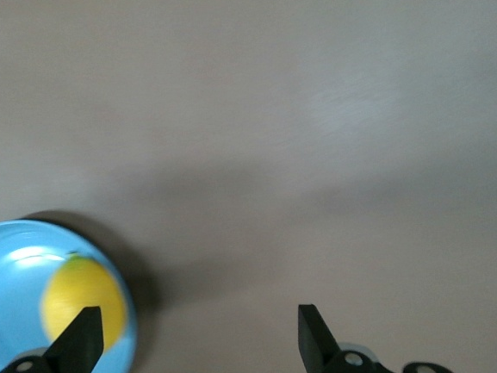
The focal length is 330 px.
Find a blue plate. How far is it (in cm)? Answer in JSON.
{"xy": [0, 268], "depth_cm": 31.6}
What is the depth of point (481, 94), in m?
0.27
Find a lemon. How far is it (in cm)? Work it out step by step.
Location: (82, 283)
Endpoints: (44, 290), (126, 318)
Span in pixels = sqrt((126 - 44)^2 + (318 - 290)^2) = 87 px
True span: about 7.1 cm
Depth = focal length * true span / span in pixels = 330 * 7.1 / 87 = 26.9 cm
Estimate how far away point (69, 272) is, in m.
0.28
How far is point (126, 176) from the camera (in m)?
0.31
